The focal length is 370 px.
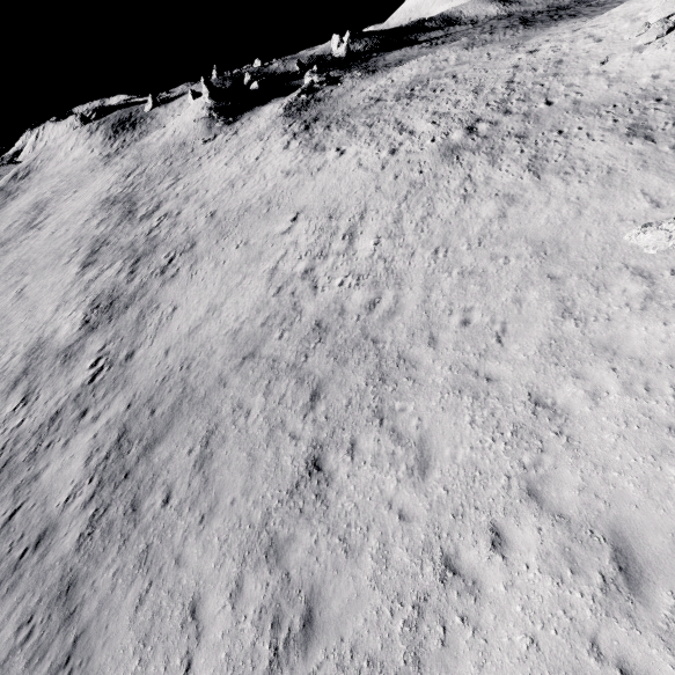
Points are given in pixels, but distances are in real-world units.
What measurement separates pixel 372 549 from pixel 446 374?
490 centimetres

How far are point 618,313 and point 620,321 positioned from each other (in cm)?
30

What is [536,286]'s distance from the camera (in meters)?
11.2

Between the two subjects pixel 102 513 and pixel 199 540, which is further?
pixel 102 513

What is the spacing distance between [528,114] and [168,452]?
22624mm

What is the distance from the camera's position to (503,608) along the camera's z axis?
650 cm

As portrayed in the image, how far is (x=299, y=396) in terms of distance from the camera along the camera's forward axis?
1226 cm

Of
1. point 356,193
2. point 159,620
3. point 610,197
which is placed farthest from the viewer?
point 356,193

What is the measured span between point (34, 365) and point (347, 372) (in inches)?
702

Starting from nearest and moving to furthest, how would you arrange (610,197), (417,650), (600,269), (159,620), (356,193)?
(417,650) → (159,620) → (600,269) → (610,197) → (356,193)

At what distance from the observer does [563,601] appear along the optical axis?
6.18 m

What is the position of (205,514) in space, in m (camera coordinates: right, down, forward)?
(-3.58, 4.82, 10.33)

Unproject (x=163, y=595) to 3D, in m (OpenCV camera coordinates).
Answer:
(-4.12, 6.13, 9.09)

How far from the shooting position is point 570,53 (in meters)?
21.7

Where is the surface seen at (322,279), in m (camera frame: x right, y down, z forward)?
(-0.64, -2.60, 16.47)

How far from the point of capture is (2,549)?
11.7m

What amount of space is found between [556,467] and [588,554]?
1.63m

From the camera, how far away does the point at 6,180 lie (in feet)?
239

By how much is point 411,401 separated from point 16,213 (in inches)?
2668

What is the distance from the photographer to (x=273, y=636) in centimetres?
767

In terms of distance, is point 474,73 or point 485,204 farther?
point 474,73

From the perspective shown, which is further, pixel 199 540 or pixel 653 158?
pixel 653 158

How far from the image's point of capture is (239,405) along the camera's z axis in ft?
42.6
